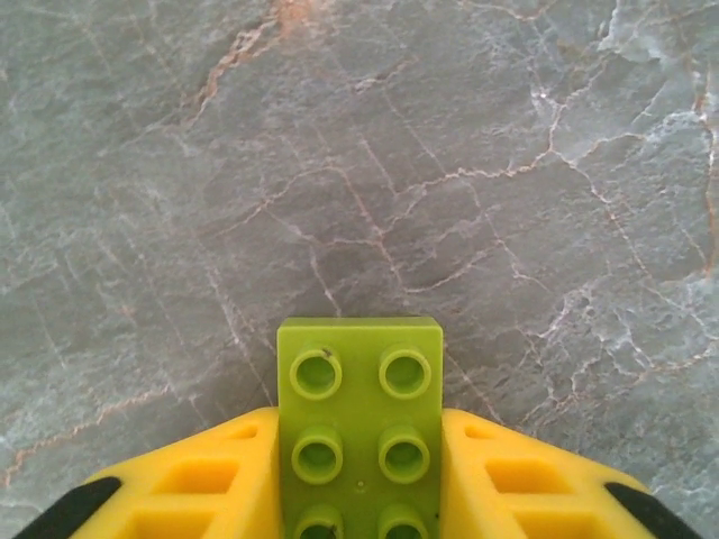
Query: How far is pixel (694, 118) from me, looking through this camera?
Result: Somewhere near 9.1 cm.
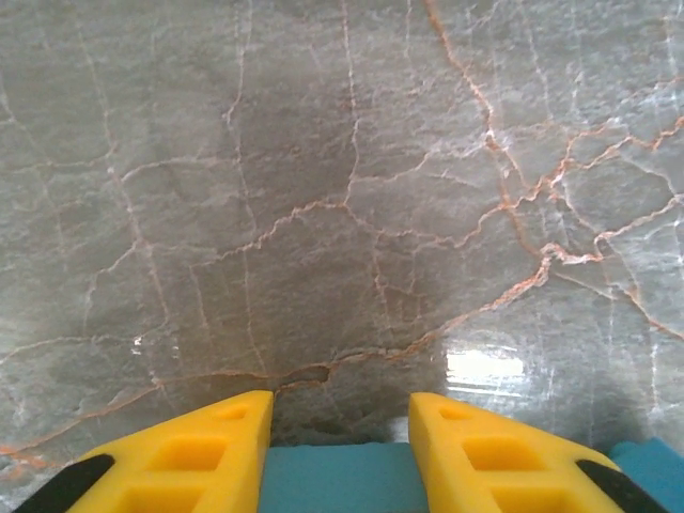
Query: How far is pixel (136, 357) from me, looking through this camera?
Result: Somewhere near 8.8 cm.
